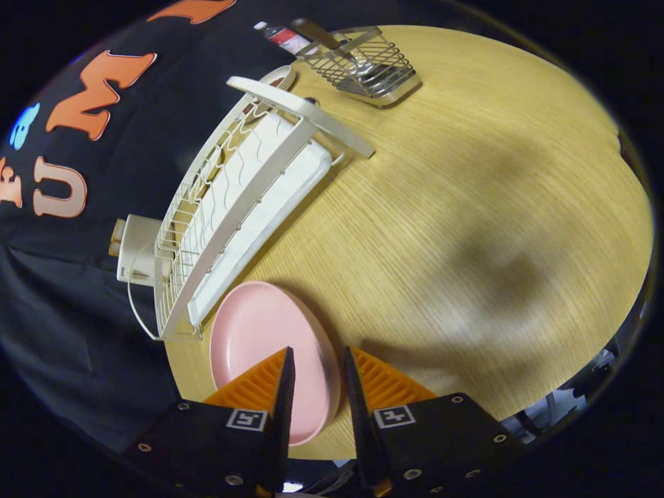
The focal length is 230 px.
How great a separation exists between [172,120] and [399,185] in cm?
67.7

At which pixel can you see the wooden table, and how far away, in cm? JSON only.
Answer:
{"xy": [477, 226], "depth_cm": 12.4}

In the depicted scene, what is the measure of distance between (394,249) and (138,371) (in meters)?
1.066

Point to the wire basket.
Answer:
(367, 65)

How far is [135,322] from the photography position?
2.138ft

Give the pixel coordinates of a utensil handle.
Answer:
(318, 35)

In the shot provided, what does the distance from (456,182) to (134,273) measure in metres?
0.603

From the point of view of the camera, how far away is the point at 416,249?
0.464 feet

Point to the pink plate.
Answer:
(261, 333)

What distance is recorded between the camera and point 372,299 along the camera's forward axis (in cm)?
15.0

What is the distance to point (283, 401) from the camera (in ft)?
0.256

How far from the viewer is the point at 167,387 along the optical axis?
24.46 inches

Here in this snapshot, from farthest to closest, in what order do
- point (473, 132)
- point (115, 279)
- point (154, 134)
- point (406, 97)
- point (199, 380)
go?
point (115, 279) > point (154, 134) > point (199, 380) > point (406, 97) > point (473, 132)

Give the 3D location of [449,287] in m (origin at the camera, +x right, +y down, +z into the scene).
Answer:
(0.072, 0.026, 0.127)

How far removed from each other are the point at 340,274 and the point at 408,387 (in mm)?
101

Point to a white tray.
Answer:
(278, 197)

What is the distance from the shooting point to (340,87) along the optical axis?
0.647 ft

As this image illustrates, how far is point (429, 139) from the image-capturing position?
0.149 meters

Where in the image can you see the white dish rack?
(239,197)

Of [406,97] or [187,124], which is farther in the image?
[187,124]

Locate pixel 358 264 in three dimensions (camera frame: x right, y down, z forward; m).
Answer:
(0.018, 0.012, 0.161)

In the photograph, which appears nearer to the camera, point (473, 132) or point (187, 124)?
point (473, 132)

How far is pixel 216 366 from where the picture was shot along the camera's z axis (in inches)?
8.65
